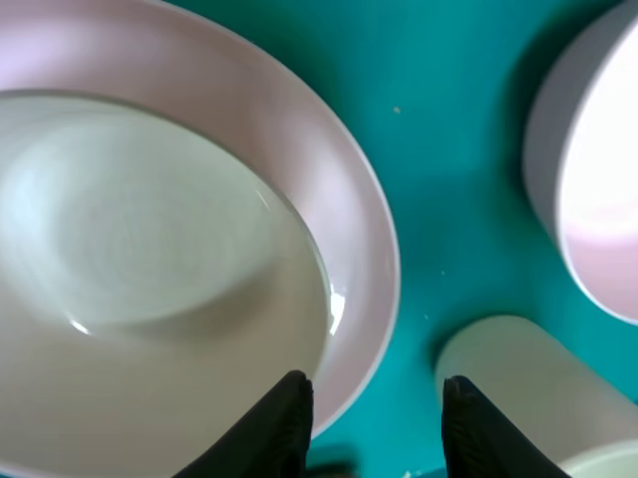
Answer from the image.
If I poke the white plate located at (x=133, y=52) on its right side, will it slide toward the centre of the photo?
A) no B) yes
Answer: A
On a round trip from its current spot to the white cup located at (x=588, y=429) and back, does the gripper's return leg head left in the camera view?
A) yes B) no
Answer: A
